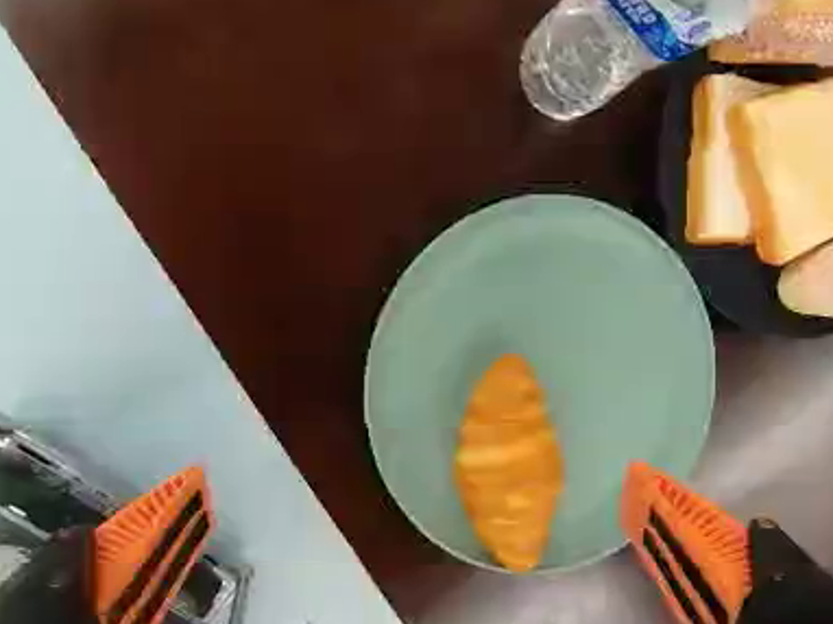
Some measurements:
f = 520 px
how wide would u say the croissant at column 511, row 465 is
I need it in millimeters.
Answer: ~68 millimeters.
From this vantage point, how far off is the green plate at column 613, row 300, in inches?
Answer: ~14.7 inches.
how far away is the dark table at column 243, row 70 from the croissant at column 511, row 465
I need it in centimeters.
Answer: ~28.8 centimeters.
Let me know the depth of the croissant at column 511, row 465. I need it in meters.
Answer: ~0.326 meters.
